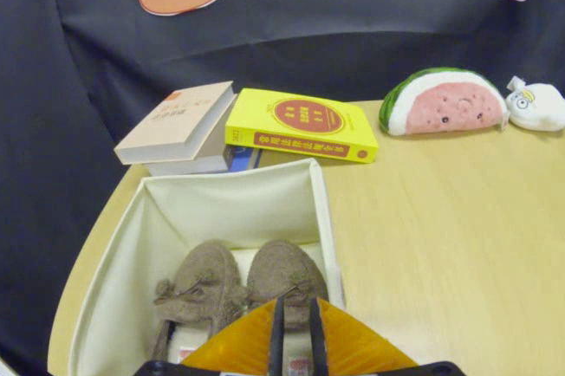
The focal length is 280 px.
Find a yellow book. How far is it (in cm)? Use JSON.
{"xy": [301, 124], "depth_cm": 48.2}
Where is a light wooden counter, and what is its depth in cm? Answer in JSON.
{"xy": [484, 227], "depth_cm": 35.6}
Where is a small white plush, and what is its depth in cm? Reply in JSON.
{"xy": [539, 107], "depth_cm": 47.4}
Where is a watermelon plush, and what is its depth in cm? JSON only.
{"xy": [444, 103], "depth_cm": 48.8}
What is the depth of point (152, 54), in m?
0.660
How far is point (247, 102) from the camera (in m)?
0.509
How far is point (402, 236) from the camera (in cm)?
36.5
